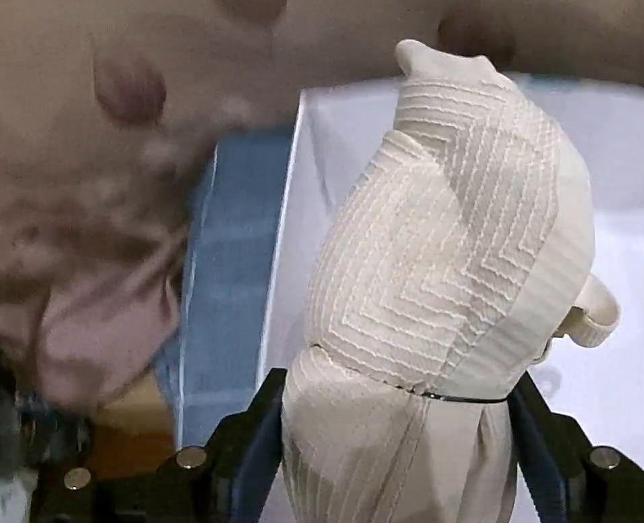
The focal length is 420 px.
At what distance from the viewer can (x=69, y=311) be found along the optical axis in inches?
21.38

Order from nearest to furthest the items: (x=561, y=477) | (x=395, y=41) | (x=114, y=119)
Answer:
(x=561, y=477) → (x=395, y=41) → (x=114, y=119)

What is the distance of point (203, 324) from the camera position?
0.938 ft

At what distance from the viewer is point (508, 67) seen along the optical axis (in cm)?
25.0

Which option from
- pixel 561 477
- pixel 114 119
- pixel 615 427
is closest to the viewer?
pixel 561 477

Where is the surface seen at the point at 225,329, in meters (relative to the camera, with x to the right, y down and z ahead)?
(-0.068, 0.047, 0.281)

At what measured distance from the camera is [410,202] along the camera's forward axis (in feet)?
0.30

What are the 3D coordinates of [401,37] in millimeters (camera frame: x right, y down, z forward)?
(48, -150, 246)

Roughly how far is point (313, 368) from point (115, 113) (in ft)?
1.07

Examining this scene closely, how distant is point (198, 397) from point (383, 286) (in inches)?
8.38

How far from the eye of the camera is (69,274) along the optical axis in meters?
0.53

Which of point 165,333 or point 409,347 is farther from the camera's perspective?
point 165,333

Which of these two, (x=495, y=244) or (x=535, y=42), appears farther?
(x=535, y=42)

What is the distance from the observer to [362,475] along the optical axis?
8.1 cm

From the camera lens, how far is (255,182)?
13.69 inches

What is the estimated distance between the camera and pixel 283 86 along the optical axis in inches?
12.40

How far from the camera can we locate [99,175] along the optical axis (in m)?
0.37

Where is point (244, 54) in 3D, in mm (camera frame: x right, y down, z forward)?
(-64, -154, 284)

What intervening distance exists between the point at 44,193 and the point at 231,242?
0.795ft

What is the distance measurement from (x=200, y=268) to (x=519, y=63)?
0.918 feet

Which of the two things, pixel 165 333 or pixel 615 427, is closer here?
pixel 615 427

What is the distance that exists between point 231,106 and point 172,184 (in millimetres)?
118
